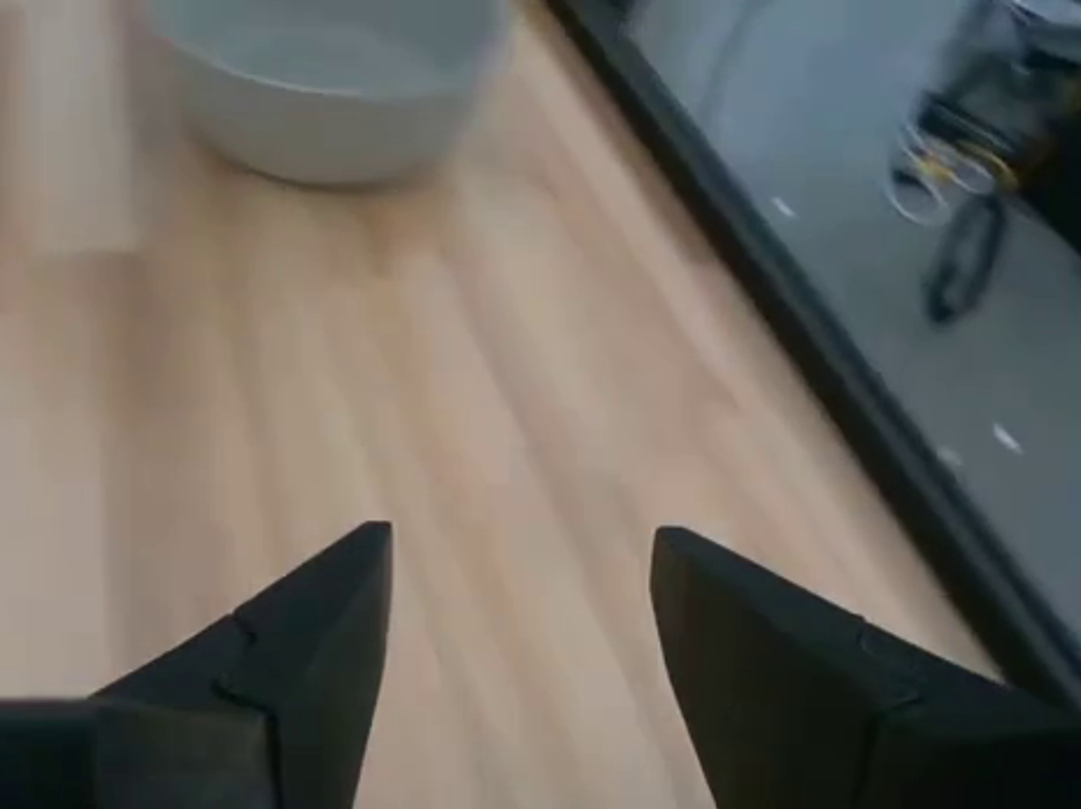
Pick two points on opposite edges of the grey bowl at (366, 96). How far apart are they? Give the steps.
Real size: about 12.0 cm
Opposite edges: (180, 92), (475, 92)
Apparent size = 475 - 180 = 295 px
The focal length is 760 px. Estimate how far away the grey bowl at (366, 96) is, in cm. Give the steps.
Distance = focal length * real size / apparent size = 760 * 12.0 / 295 = 30.9 cm
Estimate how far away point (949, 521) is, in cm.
28.3
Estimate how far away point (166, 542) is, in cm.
23.7
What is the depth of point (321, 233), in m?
0.33
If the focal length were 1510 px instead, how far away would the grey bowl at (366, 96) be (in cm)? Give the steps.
Distance = focal length * real size / apparent size = 1510 * 12.0 / 295 = 61.4 cm
